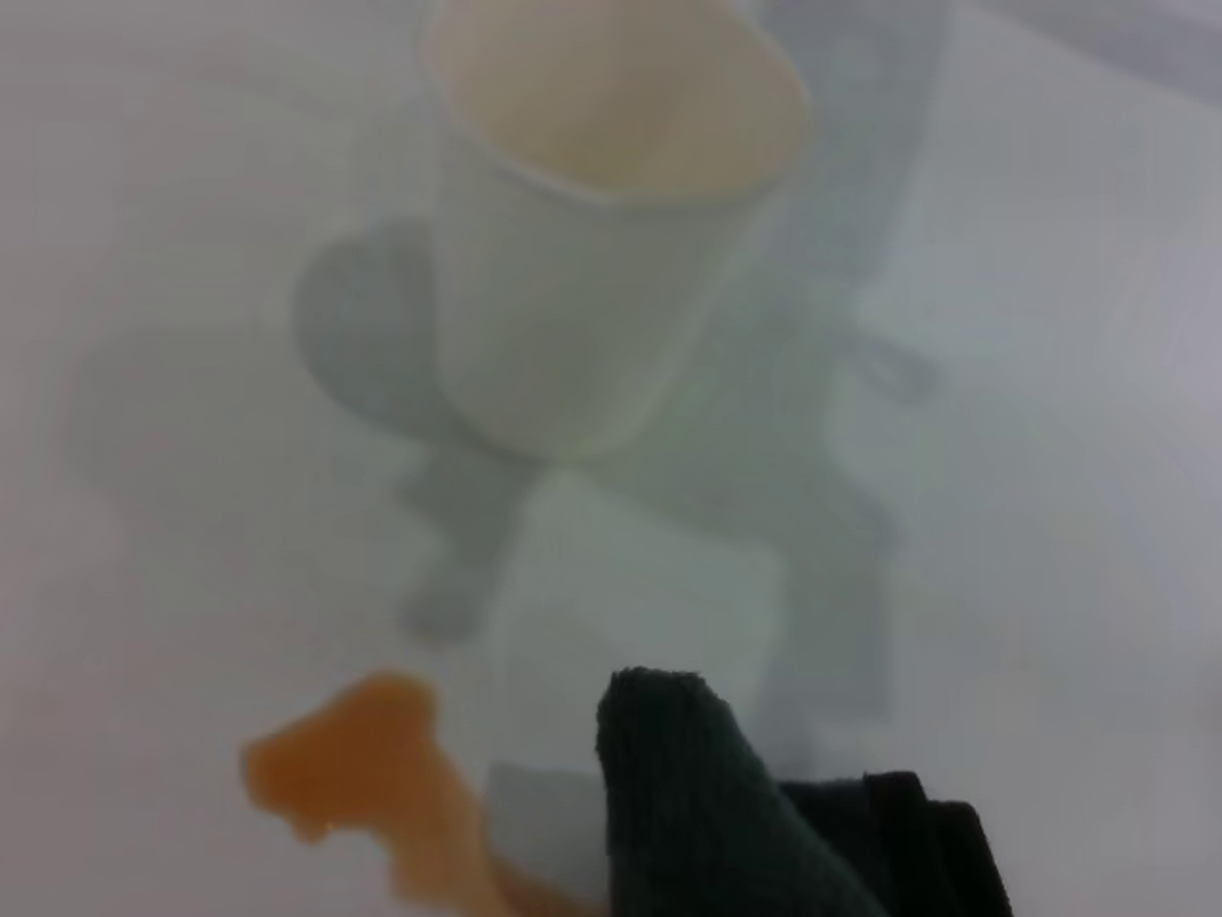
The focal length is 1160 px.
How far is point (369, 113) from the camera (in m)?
0.310
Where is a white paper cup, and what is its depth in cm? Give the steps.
Position in the image: (621, 132)
Edge pixels: (436, 229), (743, 229)
Apparent size = 743 - 436 = 307 px
True size: about 5.8 cm
Depth = focal length * true size / apparent size = 1160 * 5.8 / 307 = 21.9 cm
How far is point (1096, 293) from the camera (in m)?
0.332
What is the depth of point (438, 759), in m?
0.206
